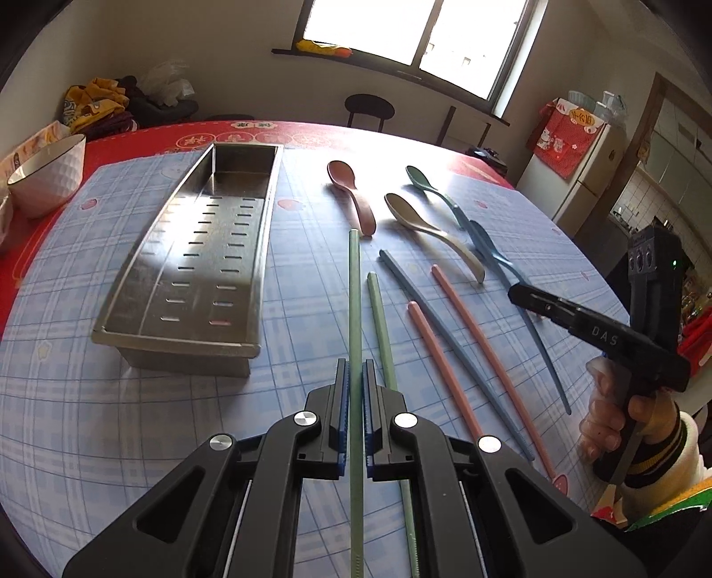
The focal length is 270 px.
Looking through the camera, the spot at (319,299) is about 0.202 m away.
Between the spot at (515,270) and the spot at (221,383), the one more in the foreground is the spot at (221,383).
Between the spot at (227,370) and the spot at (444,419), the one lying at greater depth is the spot at (444,419).
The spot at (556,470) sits 0.141 m from the camera.
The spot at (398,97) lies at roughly 1.153 m from the camera.
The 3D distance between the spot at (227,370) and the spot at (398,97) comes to 1.516 m.
